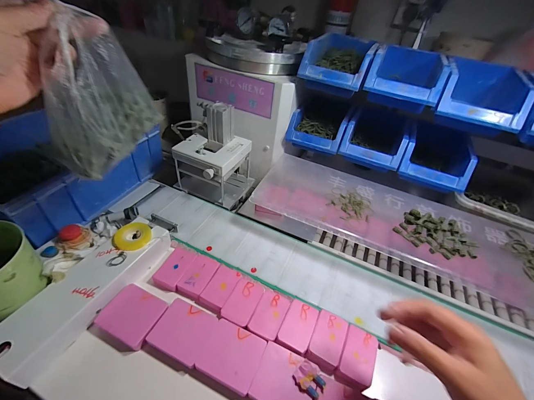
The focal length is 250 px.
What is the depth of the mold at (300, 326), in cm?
38.0
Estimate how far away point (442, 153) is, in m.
0.50
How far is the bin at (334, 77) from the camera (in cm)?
52.0
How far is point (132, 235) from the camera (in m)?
0.43
